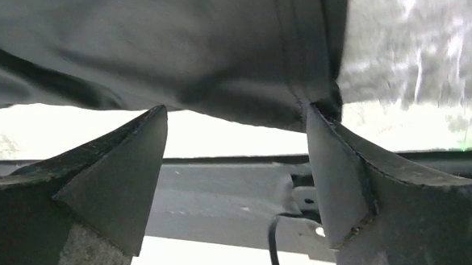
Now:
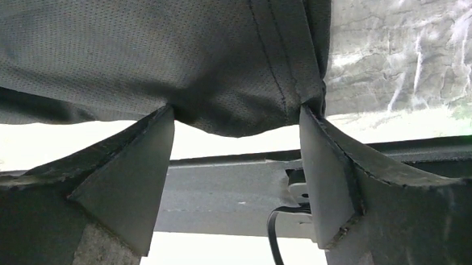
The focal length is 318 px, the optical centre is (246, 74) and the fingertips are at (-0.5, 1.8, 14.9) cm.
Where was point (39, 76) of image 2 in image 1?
[81, 60]
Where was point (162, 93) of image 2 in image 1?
[187, 84]
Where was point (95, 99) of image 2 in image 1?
[127, 86]
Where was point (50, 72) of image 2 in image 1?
[91, 58]
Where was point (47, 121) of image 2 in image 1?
[78, 104]
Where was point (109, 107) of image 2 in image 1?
[137, 94]
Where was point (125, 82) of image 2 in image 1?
[155, 72]
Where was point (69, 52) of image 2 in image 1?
[113, 40]
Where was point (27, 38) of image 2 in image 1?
[79, 24]
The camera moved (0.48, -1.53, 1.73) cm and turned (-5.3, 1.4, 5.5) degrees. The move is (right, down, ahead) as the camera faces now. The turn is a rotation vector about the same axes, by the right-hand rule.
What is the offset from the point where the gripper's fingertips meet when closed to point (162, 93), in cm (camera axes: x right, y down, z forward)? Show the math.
In image 1: (187, 84)
Lens distortion: small
Corrected for the turn = (187, 84) rotated by (5.3, -1.4, -5.5) degrees = (179, 61)
Shift in y = 61 - 93 = -32 px
Pixels from centre = 61 - 74 = -13 px
Depth = (focal length * move down - pixels from centre * move ahead) / shift = (318 * (-1.53) - (-13) * 1.73) / (-32) = (-486.54 - (-22.49)) / (-32) = -464.05 / (-32) = 14.5 cm
Right of the camera = (x - centre x) * depth / focal length = (162 - 246) * 14.5 / 318 = -3.8 cm
Down from the camera = (y - centre y) * depth / focal length = (93 - 74) * 14.5 / 318 = 0.9 cm
From the fingertips = (right, down, depth) - fingertips = (-3.8, 0.9, 14.5) - (-0.5, 1.8, 14.9) = (-3.3, -0.9, -0.4) cm
Is that point where the fingertips would close? maybe
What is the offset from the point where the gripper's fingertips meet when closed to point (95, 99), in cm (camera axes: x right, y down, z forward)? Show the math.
In image 1: (127, 86)
Lens distortion: small
Corrected for the turn = (127, 86) rotated by (5.3, -1.4, -5.5) degrees = (118, 68)
Shift in y = 68 - 99 = -31 px
Pixels from centre = 68 - 74 = -6 px
Depth = (focal length * move down - pixels from centre * move ahead) / shift = (318 * (-1.53) - (-6) * 1.73) / (-31) = (-486.54 - (-10.38)) / (-31) = -476.16 / (-31) = 15.4 cm
Right of the camera = (x - centre x) * depth / focal length = (95 - 246) * 15.4 / 318 = -7.3 cm
Down from the camera = (y - centre y) * depth / focal length = (99 - 74) * 15.4 / 318 = 1.2 cm
From the fingertips = (right, down, depth) - fingertips = (-7.3, 1.2, 15.4) - (-0.5, 1.8, 14.9) = (-6.8, -0.6, 0.5) cm
Is that point where the fingertips would close? no
